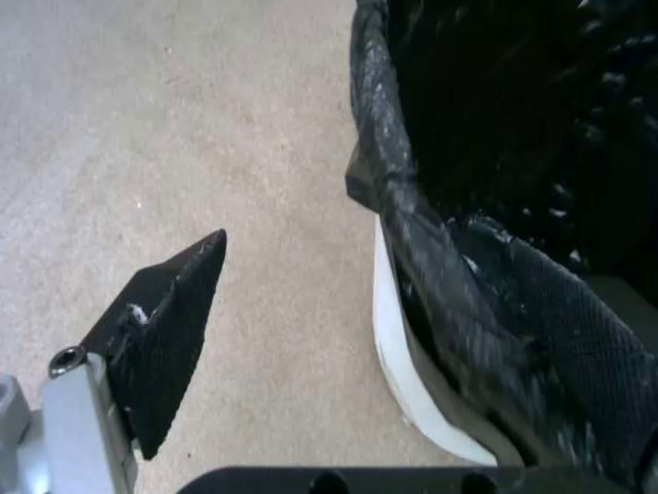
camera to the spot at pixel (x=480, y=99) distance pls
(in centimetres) around 27.5 centimetres
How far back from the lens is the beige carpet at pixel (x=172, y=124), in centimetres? around 42.8 centimetres
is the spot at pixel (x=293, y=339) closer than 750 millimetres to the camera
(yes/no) yes
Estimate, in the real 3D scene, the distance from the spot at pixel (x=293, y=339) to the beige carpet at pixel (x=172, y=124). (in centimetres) around 26.9 centimetres
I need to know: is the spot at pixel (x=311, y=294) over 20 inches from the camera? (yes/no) no
